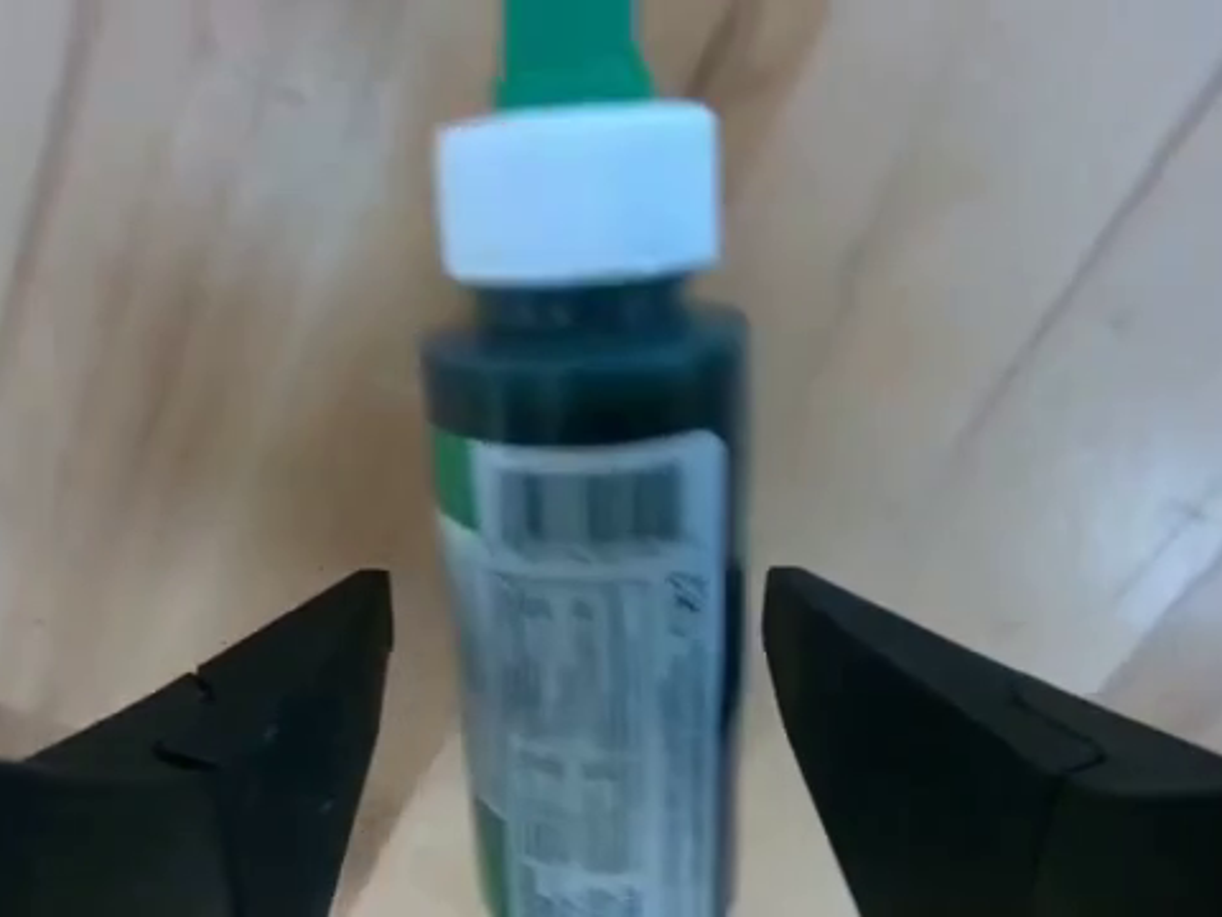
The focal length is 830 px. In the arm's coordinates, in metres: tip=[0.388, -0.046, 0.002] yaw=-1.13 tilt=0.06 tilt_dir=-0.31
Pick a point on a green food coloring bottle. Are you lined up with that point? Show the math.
Green food coloring bottle: pixel (584, 587)
Spot straight below the gripper: (582, 610)
Gap right in the image ≈ -0.003 m
Gap up in the image ≈ 0.016 m
Image right, in the arm's axes = (cos(yaw), sin(yaw)) = (cos(-1.13), sin(-1.13)) = (0.427, -0.904)
Image up, in the arm's axes = (-sin(yaw), cos(yaw)) = (0.904, 0.427)
Move = gap right * image right + gap up * image up = -0.003 * (0.427, -0.904) + 0.016 * (0.904, 0.427) = (0.013, 0.010) m
Goal = tip + move = (0.388, -0.046) + (0.013, 0.010) = (0.401, -0.036) m
Length of the move = sqrt(0.013^2 + 0.010^2) = 0.016 m
Lined up (within 0.02 m)? 0.016 < 0.02, so yes
